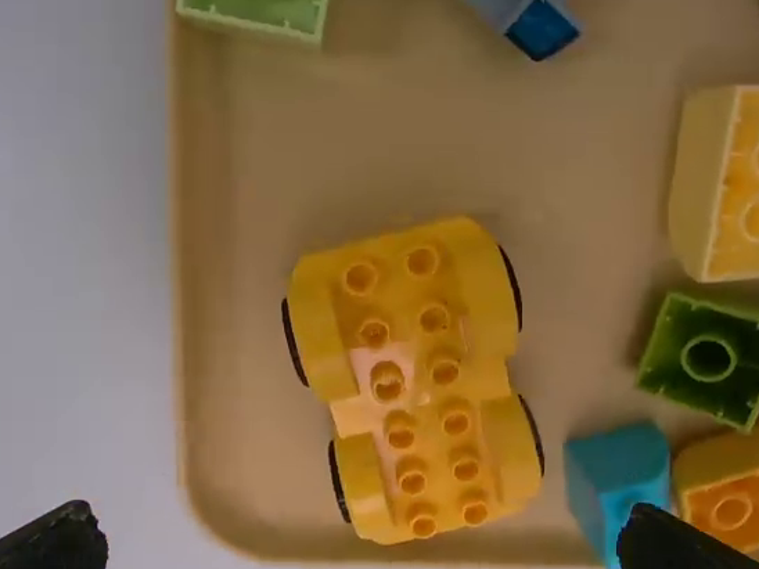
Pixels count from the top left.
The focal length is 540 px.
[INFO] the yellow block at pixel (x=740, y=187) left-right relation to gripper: Right
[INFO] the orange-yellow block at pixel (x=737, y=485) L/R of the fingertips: Right
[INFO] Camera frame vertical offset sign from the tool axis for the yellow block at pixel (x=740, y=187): Up
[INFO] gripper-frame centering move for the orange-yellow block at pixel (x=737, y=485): Right: 4.8 inches, then down: 1.8 inches
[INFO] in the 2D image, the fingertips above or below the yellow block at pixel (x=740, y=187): Below
